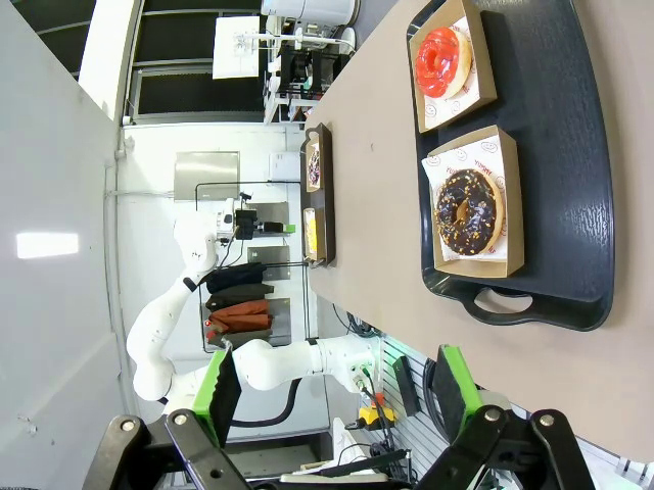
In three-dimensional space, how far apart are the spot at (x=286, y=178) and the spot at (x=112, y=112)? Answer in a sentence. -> A straight line from the spot at (x=286, y=178) to the spot at (x=112, y=112) would be 2.21 metres long.
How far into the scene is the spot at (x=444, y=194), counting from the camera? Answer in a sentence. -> Measured from the camera, the spot at (x=444, y=194) is 0.41 metres away.
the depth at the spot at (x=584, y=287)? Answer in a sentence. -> The distance between the lens and the spot at (x=584, y=287) is 0.26 metres.
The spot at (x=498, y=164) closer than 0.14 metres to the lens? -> No
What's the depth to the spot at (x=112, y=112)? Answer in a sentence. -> From where the picture was taken, the spot at (x=112, y=112) is about 3.43 metres away.
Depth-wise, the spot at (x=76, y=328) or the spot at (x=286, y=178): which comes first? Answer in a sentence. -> Checking the spot at (x=76, y=328) against the spot at (x=286, y=178), the one with less depth is the spot at (x=76, y=328).
